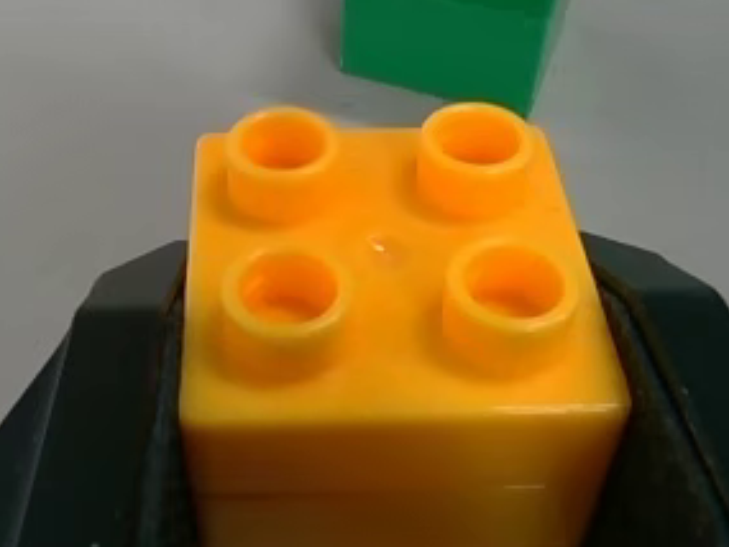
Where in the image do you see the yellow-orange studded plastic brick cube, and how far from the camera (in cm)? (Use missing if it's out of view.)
400,382, 7.3 cm
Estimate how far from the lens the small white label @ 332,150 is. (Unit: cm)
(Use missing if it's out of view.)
missing
